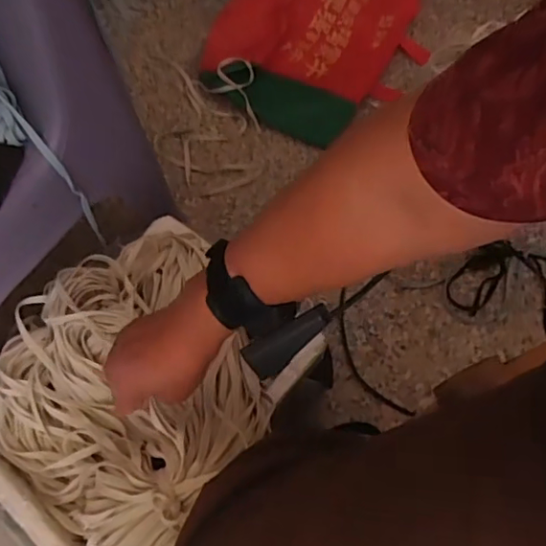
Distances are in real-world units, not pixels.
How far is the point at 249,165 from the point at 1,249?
0.451m

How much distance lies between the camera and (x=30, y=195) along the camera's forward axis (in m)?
0.545

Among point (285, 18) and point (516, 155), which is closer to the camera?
point (516, 155)

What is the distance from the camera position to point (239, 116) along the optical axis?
0.935 metres

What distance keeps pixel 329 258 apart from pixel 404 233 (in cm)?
5.2

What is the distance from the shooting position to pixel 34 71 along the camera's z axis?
520 millimetres

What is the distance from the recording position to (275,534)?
0.329 meters

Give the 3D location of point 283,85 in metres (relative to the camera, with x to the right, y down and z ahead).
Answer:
(0.016, -0.311, 0.937)

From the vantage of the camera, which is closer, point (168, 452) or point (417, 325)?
point (168, 452)

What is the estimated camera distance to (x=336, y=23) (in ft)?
3.289

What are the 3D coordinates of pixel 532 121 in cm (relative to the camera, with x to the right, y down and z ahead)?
(10.3, -6.1, 22.9)

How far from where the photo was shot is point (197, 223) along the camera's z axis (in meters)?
0.878

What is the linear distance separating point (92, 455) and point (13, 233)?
0.758 ft

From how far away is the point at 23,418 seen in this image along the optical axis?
590mm

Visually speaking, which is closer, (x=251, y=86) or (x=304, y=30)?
(x=251, y=86)

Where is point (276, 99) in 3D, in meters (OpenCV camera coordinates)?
(0.005, -0.285, 0.923)

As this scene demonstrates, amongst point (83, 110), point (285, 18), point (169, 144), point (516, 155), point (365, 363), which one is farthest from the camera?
point (285, 18)

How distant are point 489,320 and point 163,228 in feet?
1.490

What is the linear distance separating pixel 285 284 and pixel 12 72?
36.1 centimetres

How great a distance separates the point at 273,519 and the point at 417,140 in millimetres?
226

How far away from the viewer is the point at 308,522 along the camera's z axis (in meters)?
0.332

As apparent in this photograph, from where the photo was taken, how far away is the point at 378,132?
0.310 metres

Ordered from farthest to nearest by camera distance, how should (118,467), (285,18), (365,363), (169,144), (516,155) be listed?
(285,18)
(169,144)
(365,363)
(118,467)
(516,155)
